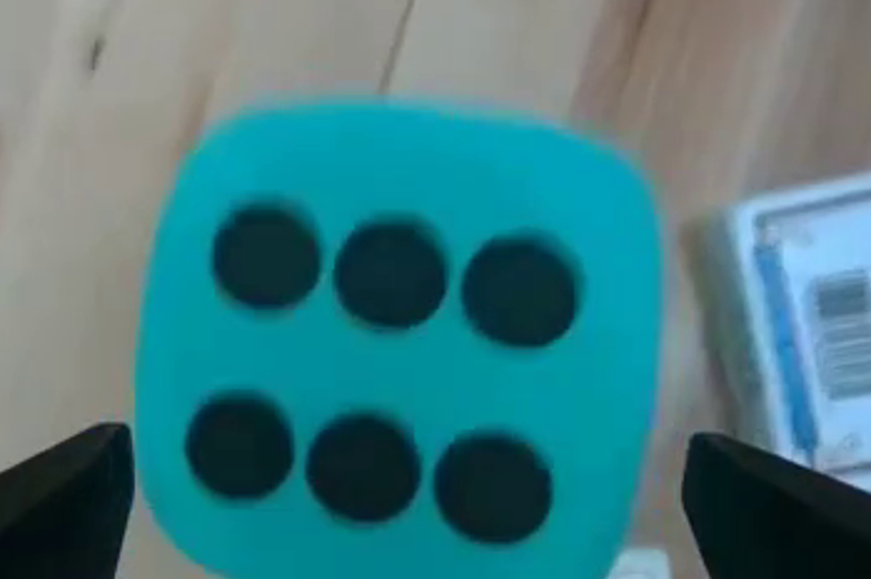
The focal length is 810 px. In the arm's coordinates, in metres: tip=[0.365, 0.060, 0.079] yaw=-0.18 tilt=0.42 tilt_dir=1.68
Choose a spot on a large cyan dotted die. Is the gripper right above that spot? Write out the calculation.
Large cyan dotted die: at (403, 318)
Where the gripper would land: (412, 461)
Offset right in the picture ≈ 0.000 m
Offset up in the picture ≈ 0.019 m
Picture right, in the arm's axes = (cos(yaw), sin(yaw)) = (cos(-0.18), sin(-0.18)) = (0.984, -0.179)
Picture up, in the arm's axes = (-sin(yaw), cos(yaw)) = (0.179, 0.984)
Move = offset right × picture right + offset up × picture up = 0.000 × (0.984, -0.179) + 0.019 × (0.179, 0.984) = (0.003, 0.019) m
Target = tip + move = (0.365, 0.060) + (0.003, 0.019) = (0.368, 0.079) m
Length of the move = √(0.003² + 0.019²) = 0.019 m
Lined up (within 0.02 m)? 0.019 < 0.02, so yes
